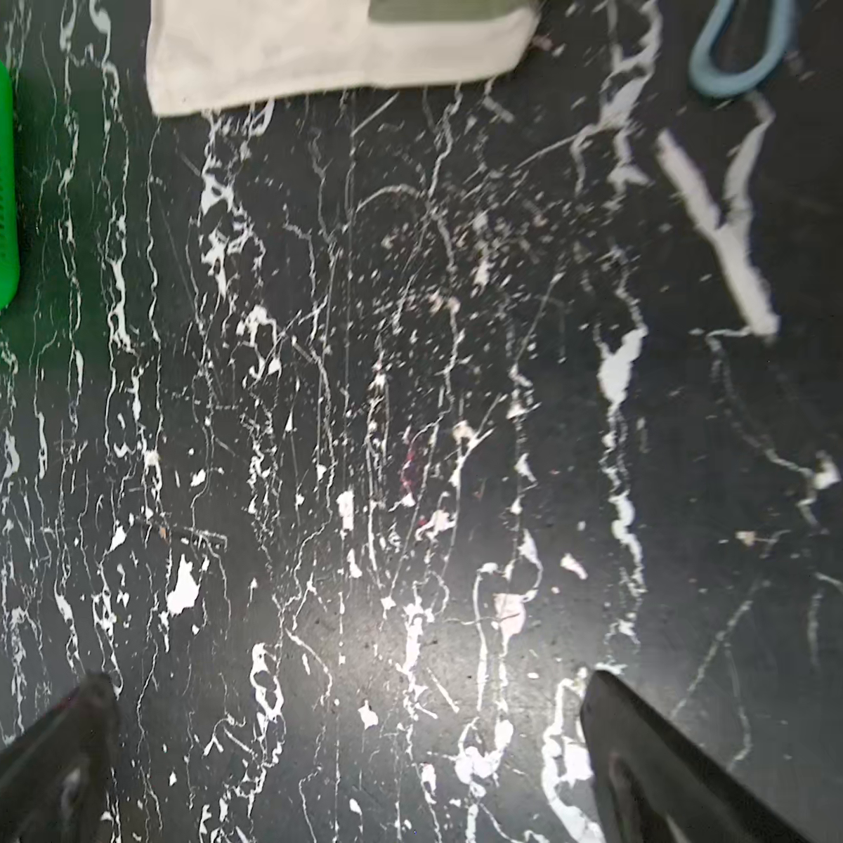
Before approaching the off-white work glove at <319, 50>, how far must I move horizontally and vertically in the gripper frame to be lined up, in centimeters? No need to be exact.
2 centimeters to the left, then 14 centimeters up
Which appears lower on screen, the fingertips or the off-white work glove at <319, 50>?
The fingertips
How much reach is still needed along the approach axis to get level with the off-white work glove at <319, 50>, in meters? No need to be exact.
About 0.24 meters
